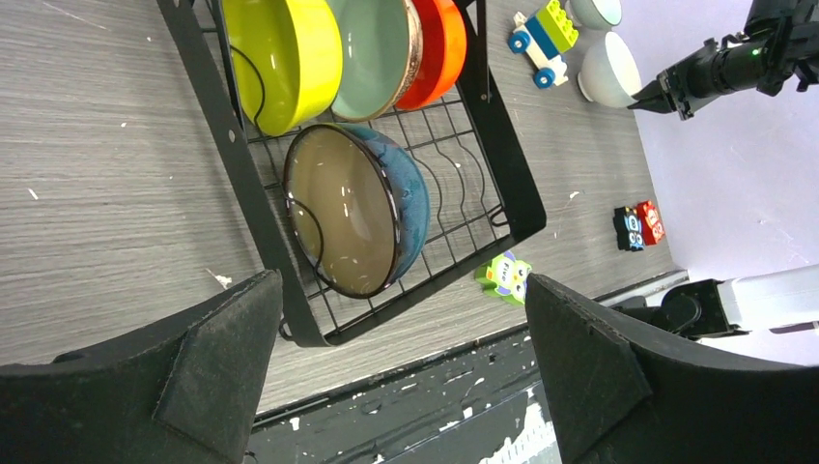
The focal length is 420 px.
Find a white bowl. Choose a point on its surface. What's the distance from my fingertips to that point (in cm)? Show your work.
Where the fingertips would meet: pixel (402, 284), depth ≈ 14.9 cm
White bowl: pixel (609, 82), depth ≈ 64.6 cm
Forward = object depth − fingertip depth = 64.6 − 14.9 = 49.7 cm
Right of the fingertips ≈ 31.5 cm
Down from the fingertips ≈ -25.5 cm
Total distance = √(forward² + right² + down²) = √(49.7² + 31.5² + (-25.5)²) = 64.1 cm
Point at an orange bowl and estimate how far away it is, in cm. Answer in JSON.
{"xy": [441, 19], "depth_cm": 33.3}
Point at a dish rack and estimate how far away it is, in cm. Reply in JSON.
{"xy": [456, 135], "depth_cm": 44.8}
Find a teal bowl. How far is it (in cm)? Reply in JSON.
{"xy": [380, 24], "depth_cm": 32.9}
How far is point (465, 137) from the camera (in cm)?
49.1
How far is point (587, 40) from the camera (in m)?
0.731
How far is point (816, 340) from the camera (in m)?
0.657
